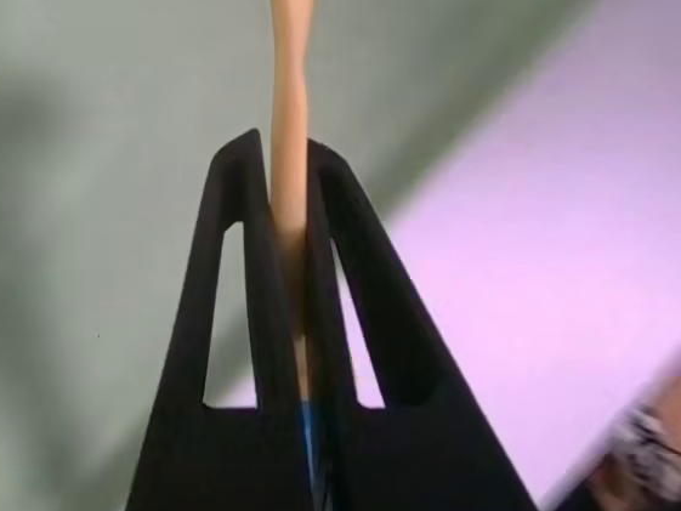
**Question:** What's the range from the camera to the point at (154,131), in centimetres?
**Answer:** 16.7 centimetres

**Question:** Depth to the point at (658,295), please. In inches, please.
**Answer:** 10.7 inches

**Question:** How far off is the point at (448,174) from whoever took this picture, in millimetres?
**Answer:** 212 millimetres

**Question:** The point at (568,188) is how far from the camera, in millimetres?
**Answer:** 234 millimetres

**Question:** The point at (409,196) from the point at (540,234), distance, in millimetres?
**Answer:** 50 millimetres

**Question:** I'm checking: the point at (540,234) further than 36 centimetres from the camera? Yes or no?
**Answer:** no

